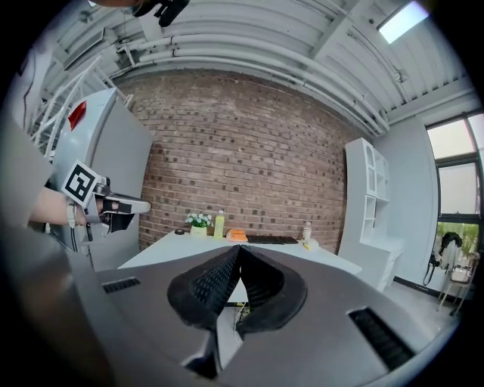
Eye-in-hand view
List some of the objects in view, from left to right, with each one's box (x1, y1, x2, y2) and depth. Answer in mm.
1. potted white flower plant: [185, 213, 212, 237], 781 mm
2. green bottle: [214, 210, 225, 239], 824 mm
3. black keyboard: [247, 235, 298, 244], 869 mm
4. white bottle: [302, 221, 312, 243], 934 mm

